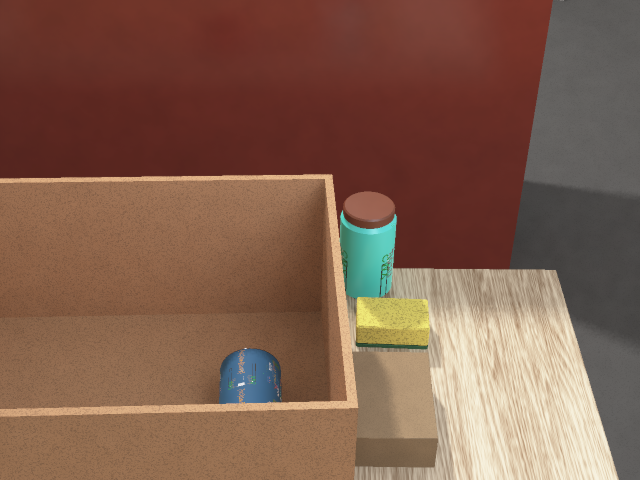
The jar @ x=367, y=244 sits 1.4 m from the camera.
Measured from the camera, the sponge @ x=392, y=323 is 1.4 m away.
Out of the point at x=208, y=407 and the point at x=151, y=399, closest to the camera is the point at x=208, y=407.
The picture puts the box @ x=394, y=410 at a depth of 1.2 m.
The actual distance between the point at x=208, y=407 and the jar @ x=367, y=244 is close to 0.5 m.
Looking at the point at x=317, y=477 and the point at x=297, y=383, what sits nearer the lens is the point at x=317, y=477.
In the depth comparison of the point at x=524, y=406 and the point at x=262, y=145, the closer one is the point at x=524, y=406.
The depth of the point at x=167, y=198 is 1.3 m.
